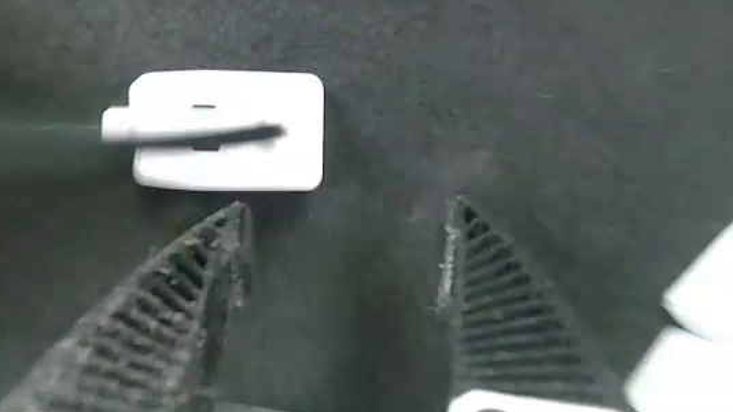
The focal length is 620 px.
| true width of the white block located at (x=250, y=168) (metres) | 0.032 |
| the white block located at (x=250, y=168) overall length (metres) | 0.058 |
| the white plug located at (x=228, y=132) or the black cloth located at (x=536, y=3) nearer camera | white plug |
